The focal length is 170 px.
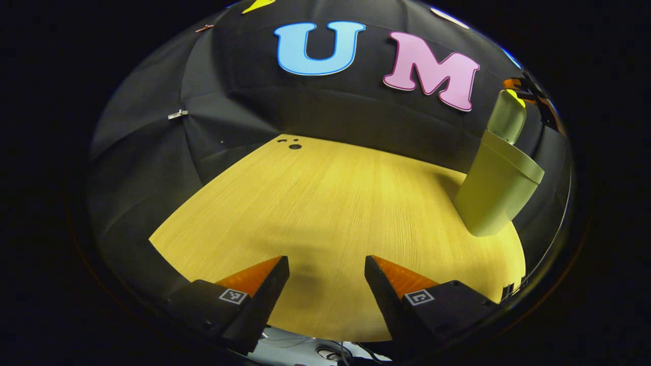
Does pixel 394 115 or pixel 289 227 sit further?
pixel 394 115

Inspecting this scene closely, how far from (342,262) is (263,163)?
0.414 m

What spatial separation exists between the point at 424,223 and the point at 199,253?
50.7cm

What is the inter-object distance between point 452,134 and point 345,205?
1.765ft

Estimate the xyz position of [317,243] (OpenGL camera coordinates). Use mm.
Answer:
(-17, -117, -287)

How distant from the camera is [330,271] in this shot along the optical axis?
0.241 meters

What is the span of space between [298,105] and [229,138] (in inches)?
13.87

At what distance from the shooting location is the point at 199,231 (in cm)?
26.0

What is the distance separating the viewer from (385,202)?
1.312ft

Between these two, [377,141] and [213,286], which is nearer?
[213,286]

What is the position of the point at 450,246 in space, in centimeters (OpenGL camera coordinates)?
(29.8, -16.0, -28.0)

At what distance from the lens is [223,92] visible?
0.493 m

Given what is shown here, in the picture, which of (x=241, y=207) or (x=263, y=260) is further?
(x=241, y=207)

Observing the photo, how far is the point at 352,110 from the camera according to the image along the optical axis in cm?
53.0

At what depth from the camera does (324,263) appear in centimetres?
25.3

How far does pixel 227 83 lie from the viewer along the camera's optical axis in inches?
18.57

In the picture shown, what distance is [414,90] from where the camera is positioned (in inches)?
15.88

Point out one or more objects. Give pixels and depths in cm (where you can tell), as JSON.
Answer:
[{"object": "green garbage bin", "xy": [496, 187]}, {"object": "worktop", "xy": [325, 213], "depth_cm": 35.1}]
